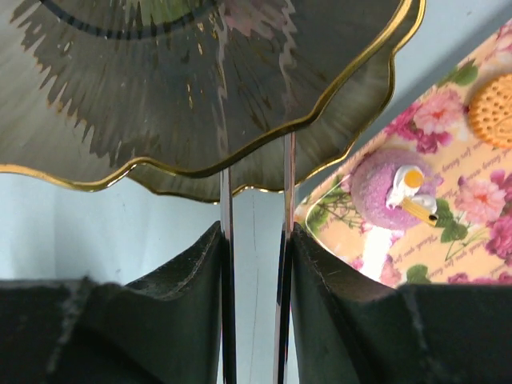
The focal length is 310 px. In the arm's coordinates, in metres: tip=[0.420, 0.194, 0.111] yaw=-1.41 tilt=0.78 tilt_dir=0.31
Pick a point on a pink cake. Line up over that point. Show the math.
Pink cake: pixel (374, 175)
Spot straight below the gripper: (276, 201)
Offset right in the image ≈ 0.066 m
Offset up in the image ≈ 0.022 m
Image right, in the arm's axes = (cos(yaw), sin(yaw)) = (cos(-1.41), sin(-1.41)) = (0.160, -0.987)
Image up, in the arm's axes = (-sin(yaw), cos(yaw)) = (0.987, 0.160)
Move = offset right × image right + offset up × image up = 0.066 × (0.160, -0.987) + 0.022 × (0.987, 0.160) = (0.032, -0.062) m
New position = tip + move = (0.420, 0.194) + (0.032, -0.062) = (0.452, 0.132) m
Length of the move = √(0.032² + (-0.062)²) = 0.070 m
Lined up before the move (within 0.02 m)? 0.070 ≥ 0.02, so no
